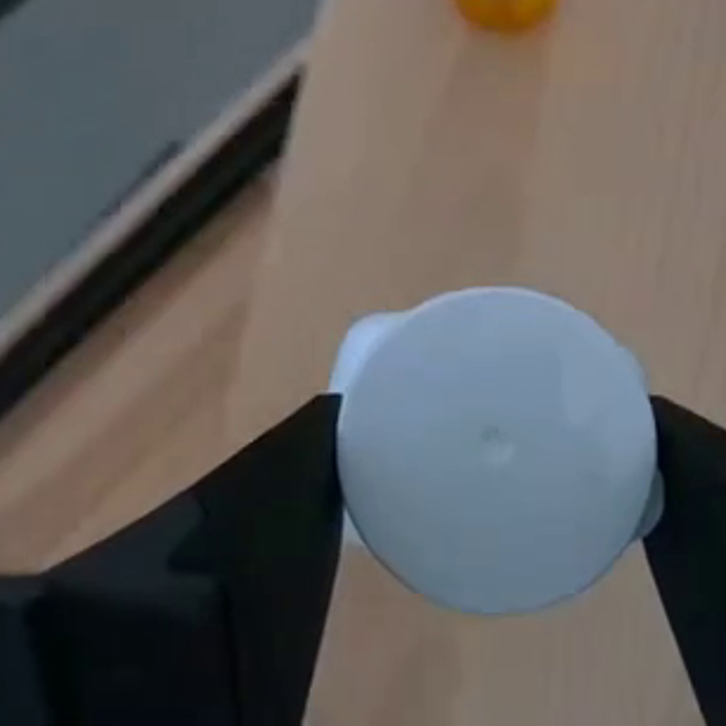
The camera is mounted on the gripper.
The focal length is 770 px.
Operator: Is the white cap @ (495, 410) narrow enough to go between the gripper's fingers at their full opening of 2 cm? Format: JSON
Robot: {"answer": false}
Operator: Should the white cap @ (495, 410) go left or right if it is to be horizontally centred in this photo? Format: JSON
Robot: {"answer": "left"}
